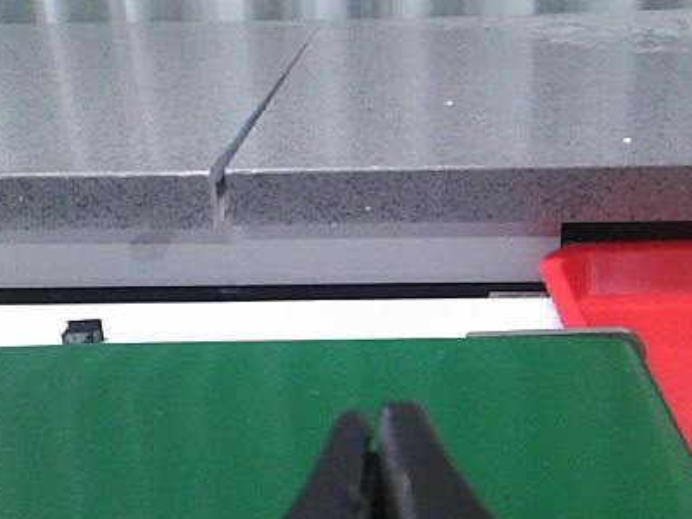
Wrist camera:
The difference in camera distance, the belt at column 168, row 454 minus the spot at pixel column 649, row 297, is -21.1 cm.
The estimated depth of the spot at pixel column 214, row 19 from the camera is 101.6 cm.
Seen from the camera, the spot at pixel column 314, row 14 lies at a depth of 100.1 cm.
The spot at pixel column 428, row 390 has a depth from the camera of 33.7 cm.
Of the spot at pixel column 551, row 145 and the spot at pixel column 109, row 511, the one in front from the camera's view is the spot at pixel column 109, row 511.
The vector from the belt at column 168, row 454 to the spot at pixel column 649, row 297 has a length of 33.3 cm.
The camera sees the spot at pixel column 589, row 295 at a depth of 52.8 cm.
